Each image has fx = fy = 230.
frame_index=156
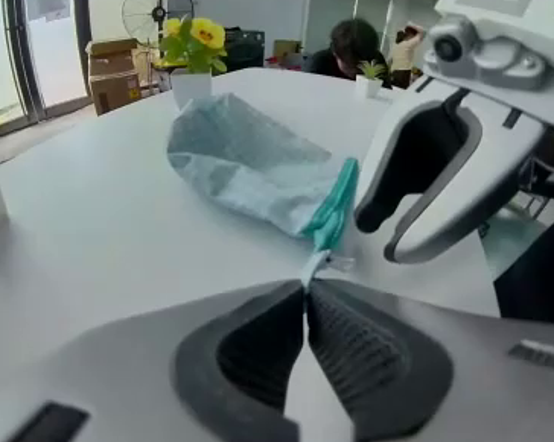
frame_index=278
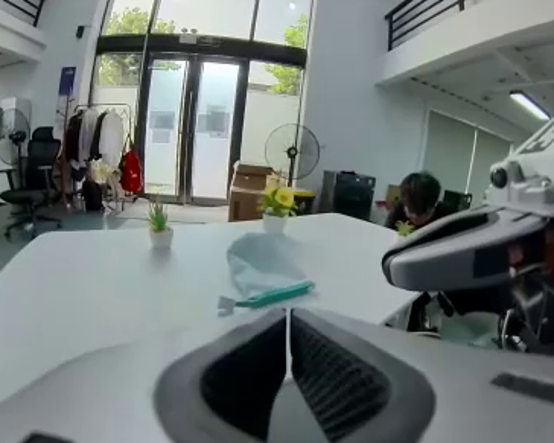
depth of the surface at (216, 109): 3.28 metres
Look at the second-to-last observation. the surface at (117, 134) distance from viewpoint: 0.29 metres
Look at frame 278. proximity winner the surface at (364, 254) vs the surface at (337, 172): the surface at (364, 254)
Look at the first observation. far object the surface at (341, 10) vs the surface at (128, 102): the surface at (341, 10)
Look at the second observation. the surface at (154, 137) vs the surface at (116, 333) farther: the surface at (154, 137)
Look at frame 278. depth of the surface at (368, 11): 2.67 metres
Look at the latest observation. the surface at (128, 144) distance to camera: 3.03 metres
